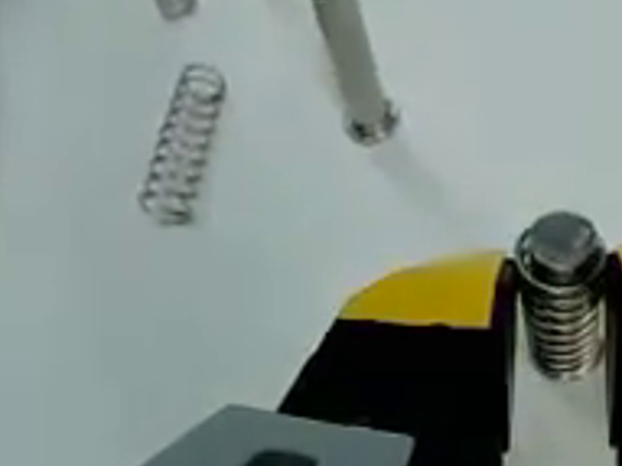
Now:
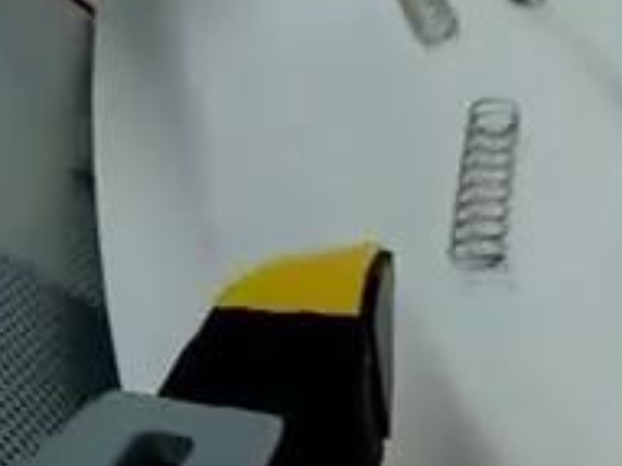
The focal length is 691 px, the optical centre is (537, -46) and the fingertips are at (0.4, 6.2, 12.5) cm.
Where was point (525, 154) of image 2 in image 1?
[229, 121]
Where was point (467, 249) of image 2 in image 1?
[159, 202]
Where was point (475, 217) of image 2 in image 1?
[170, 174]
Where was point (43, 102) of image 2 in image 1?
out of view
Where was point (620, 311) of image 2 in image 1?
[289, 271]
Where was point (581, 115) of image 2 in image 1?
[289, 87]
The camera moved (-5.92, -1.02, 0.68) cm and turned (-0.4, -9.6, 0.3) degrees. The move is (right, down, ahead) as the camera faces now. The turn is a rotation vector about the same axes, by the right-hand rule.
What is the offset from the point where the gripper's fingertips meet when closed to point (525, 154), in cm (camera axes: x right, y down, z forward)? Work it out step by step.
In image 1: (229, 121)
Lens distortion: too large to triangulate
Depth by eye: about 20.8 cm
Right of the camera: about -0.3 cm
Down from the camera: about 6.2 cm
Offset = (right, down, depth) - fingertips = (-0.3, 6.2, 20.8) - (0.4, 6.2, 12.5) = (-0.7, 0.0, 8.3) cm
If I closed now, would that point be between the fingertips? no
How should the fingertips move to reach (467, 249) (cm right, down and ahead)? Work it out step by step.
In image 1: (159, 202)
Lens distortion: too large to triangulate
Depth by eye: about 18.3 cm
Right of the camera: about -2.0 cm
Down from the camera: about 8.4 cm
Offset = (right, down, depth) - fingertips = (-2.0, 8.4, 18.3) - (0.4, 6.2, 12.5) = (-2.4, 2.2, 5.8) cm
If I closed now, would that point be between the fingertips? no
